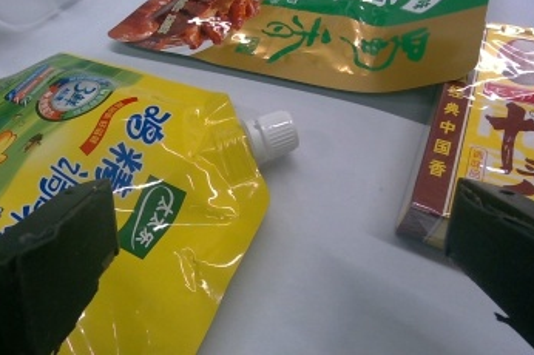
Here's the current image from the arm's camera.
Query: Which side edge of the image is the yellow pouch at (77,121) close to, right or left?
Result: Left
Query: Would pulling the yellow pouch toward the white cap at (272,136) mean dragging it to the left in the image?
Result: No
